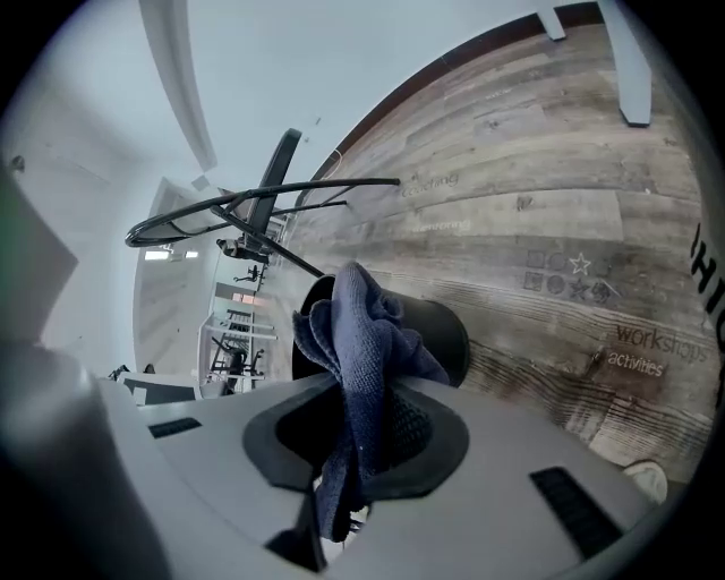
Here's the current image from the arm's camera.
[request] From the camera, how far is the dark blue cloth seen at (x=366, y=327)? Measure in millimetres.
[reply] 82
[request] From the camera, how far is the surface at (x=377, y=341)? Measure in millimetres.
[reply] 80
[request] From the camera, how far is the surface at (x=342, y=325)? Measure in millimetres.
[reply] 88
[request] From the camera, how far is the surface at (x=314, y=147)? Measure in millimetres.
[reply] 1246
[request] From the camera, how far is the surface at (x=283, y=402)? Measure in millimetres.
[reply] 63
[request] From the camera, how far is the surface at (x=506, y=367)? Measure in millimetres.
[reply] 217
